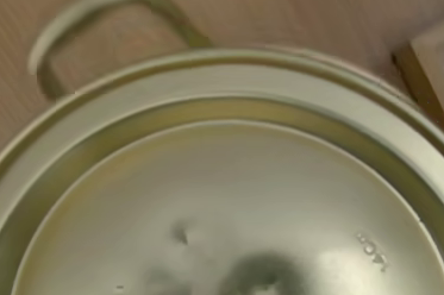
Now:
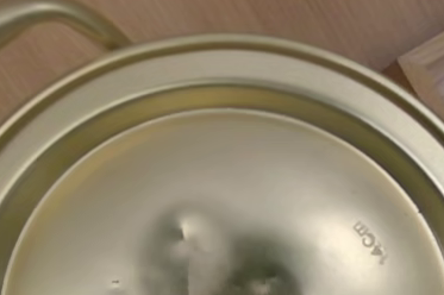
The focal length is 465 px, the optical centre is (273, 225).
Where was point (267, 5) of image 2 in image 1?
out of view
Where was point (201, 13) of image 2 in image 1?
out of view
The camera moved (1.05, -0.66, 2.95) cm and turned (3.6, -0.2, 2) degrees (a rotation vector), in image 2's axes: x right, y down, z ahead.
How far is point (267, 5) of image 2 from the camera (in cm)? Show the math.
In image 1: out of view, so can't triangulate
Depth ≈ 19.9 cm
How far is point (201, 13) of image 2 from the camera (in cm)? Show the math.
In image 1: out of view, so can't triangulate
Depth ≈ 19.8 cm
